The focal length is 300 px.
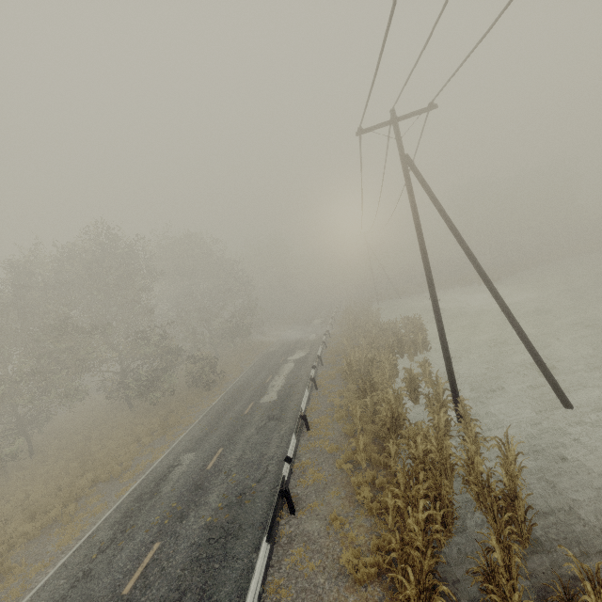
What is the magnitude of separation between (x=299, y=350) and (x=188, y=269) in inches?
623

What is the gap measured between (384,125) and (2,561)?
21.1 metres

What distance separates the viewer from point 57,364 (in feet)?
68.5

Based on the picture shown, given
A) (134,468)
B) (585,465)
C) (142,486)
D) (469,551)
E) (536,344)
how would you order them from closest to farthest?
(469,551)
(585,465)
(142,486)
(134,468)
(536,344)

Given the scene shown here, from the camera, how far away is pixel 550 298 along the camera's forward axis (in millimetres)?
27125

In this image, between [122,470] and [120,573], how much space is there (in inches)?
318

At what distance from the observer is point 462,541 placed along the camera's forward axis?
7516mm

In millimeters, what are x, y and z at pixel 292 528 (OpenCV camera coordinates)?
(-266, 6763, 8961)

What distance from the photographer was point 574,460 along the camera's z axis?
9.07 m

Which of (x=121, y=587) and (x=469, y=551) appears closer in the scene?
(x=469, y=551)

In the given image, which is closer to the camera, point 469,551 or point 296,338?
point 469,551

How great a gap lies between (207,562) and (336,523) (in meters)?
3.69

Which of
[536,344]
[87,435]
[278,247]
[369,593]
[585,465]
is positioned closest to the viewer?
[369,593]

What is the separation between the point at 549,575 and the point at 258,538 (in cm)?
698

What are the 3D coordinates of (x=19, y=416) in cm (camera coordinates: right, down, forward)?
(-1999, 818, 2136)

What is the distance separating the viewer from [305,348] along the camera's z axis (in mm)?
31016

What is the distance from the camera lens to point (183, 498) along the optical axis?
11.4 metres

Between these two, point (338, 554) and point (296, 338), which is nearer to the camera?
point (338, 554)

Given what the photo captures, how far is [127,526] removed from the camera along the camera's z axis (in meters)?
10.7
